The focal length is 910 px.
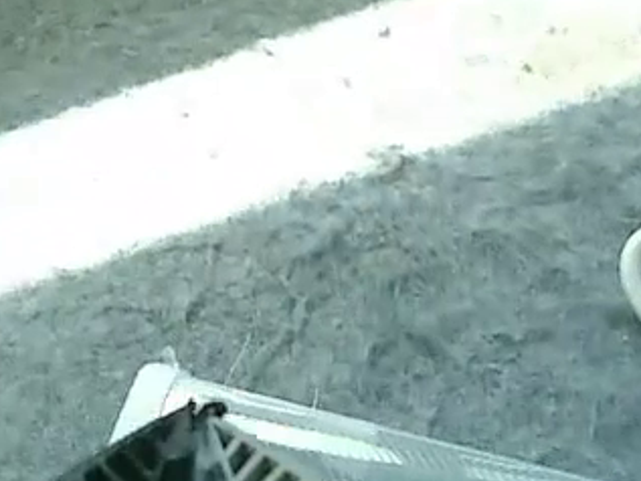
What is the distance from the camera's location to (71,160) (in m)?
0.304

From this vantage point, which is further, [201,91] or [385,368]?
[201,91]

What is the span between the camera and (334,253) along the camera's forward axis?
10.82 inches

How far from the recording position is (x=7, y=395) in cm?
25.0

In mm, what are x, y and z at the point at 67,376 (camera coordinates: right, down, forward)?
(-72, 39, 253)

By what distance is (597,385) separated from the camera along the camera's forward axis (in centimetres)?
24.4

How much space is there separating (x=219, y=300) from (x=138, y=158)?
0.066 meters

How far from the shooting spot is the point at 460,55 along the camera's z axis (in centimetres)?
32.5

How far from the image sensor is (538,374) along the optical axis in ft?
0.811

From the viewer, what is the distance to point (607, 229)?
27.5 cm

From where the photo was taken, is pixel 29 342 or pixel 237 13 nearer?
pixel 29 342

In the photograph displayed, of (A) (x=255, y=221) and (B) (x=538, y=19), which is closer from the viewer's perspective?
(A) (x=255, y=221)

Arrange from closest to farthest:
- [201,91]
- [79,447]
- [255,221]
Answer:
[79,447] < [255,221] < [201,91]

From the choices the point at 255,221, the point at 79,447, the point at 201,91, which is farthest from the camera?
the point at 201,91

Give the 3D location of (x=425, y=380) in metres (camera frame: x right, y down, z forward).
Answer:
(0.028, 0.038, 0.247)

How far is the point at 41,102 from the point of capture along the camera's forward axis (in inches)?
12.73

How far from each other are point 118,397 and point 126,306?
3.0cm

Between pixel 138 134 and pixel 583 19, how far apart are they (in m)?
0.158

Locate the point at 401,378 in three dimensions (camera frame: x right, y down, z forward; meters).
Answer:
(0.022, 0.037, 0.248)

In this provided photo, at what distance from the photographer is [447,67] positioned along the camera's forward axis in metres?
0.321

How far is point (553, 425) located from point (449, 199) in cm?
7.9

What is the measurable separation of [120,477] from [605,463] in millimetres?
153

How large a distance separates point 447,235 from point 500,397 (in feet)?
0.180
